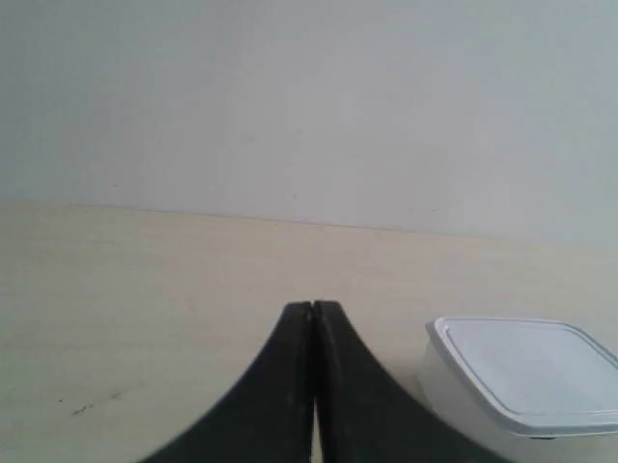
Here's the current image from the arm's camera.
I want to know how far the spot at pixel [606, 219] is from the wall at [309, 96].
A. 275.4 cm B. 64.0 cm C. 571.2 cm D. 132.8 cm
B
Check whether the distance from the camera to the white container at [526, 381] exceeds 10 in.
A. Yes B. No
A
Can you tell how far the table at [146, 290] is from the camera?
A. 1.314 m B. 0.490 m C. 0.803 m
B
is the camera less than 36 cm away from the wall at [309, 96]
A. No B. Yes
A
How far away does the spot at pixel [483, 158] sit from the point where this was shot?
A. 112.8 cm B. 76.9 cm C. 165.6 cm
B
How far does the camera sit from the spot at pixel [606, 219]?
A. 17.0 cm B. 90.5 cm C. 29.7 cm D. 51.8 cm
B
